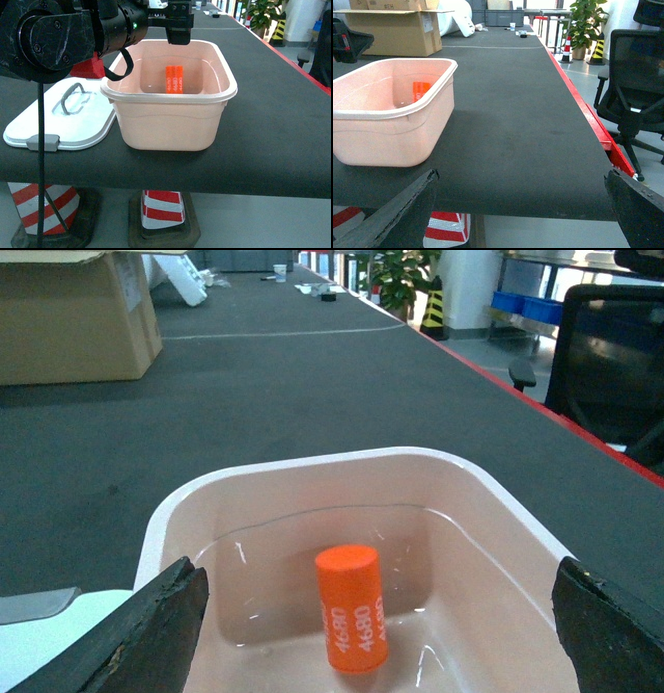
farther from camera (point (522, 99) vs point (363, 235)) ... point (522, 99)
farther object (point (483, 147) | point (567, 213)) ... point (483, 147)
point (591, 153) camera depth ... 46.9 centimeters
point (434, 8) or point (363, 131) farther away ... point (434, 8)
